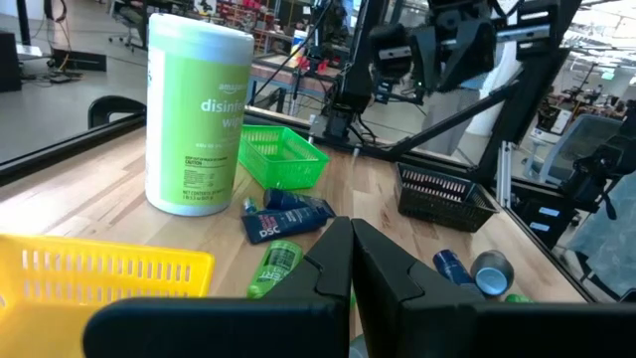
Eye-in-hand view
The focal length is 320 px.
### quick check: the green bottle at (x=283, y=254) left or right of the tool tip
Left.

### How far do I need to slide sideways to line up with the green basket at (x=283, y=162)?
Left 2.6 inches.

### Say whether I should move up or down, in my camera's view, to point at the green bottle at (x=283, y=254).
Down.

